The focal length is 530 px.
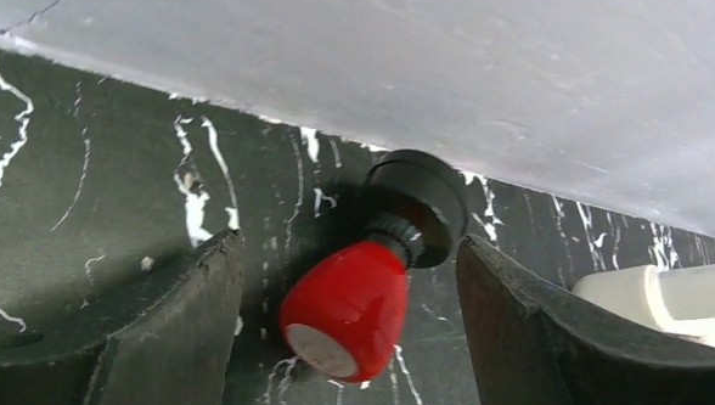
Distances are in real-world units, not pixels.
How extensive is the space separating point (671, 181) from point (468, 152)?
0.183 m

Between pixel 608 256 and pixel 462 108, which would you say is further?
pixel 608 256

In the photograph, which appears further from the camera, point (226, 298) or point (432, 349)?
point (432, 349)

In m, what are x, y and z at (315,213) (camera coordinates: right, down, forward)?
(-0.015, 0.004, 0.189)

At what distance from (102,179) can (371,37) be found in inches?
3.35

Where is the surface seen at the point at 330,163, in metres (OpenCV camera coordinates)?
(-0.010, -0.015, 0.201)

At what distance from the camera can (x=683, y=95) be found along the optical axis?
0.722 feet

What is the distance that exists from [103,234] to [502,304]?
102 millimetres

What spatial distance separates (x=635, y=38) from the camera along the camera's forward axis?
0.172 metres

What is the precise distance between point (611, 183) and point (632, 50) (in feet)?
0.559

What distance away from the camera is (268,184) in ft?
0.585

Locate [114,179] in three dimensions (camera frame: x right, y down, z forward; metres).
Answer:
(-0.066, -0.006, 0.143)

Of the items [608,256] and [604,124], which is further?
[608,256]

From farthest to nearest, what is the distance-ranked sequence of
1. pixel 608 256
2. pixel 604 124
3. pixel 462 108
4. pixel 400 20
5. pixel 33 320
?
1. pixel 608 256
2. pixel 604 124
3. pixel 462 108
4. pixel 400 20
5. pixel 33 320

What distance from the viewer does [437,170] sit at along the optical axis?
18.3 centimetres

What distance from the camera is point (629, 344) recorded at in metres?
0.073

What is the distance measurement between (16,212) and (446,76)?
0.133 m

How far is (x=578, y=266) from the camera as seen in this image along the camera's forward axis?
1.063 ft

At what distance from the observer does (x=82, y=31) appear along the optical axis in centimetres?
13.5

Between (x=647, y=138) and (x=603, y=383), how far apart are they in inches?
9.45

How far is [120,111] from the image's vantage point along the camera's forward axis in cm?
14.9

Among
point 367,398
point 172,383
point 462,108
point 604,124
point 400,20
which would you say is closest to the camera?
point 172,383

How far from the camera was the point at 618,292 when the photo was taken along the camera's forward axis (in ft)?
0.902
